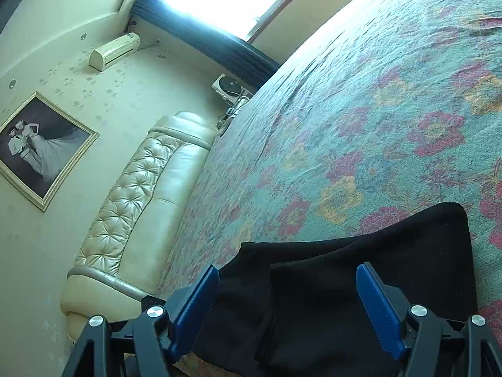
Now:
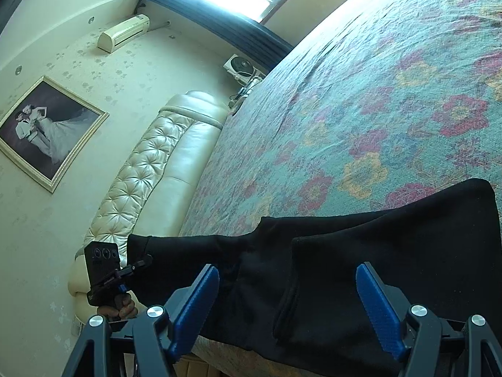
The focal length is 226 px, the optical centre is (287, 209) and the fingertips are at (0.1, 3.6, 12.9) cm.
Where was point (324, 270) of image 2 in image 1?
[299, 297]
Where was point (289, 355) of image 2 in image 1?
out of view
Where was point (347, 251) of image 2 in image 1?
[322, 277]
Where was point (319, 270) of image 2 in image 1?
[294, 297]
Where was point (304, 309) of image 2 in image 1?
[282, 334]
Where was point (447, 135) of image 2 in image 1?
[422, 155]
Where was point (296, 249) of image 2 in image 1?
[273, 275]
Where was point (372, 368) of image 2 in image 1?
out of view
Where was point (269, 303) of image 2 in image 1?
[249, 327]
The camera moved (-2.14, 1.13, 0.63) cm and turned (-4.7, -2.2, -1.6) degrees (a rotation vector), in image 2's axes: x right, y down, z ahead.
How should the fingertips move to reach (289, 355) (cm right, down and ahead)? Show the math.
In image 1: out of view, so can't triangulate
Estimated depth ≈ 23.6 cm
Right of the camera ≈ 0.2 cm
Down from the camera ≈ 18.0 cm
Offset = (right, down, depth) - fingertips = (0.2, 18.0, 23.6) - (0.1, 3.6, 12.9) = (0.1, 14.4, 10.7) cm
Between the fingers? no
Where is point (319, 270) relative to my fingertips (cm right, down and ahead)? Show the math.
In image 1: (294, 297)
Lens distortion: small
Corrected for the turn = (294, 297) rotated by (4.7, 2.2, 1.6) degrees = (300, 277)
Disparity in x = 300 - 319 = -19 px
Pixels from centre = 300 - 287 = 13 px
Depth = (focal length · move right - pixels from centre · move ahead) / disparity = (226 · (-2.14) - 13 · 0.63) / (-19) = (-483.64 - 8.19) / (-19) = -491.83 / (-19) = 25.9 cm
Right of the camera ≈ 3.8 cm
Down from the camera ≈ 7.1 cm
Offset = (right, down, depth) - fingertips = (3.8, 7.1, 25.9) - (0.1, 3.6, 12.9) = (3.7, 3.5, 13.0) cm
Between the fingers? no
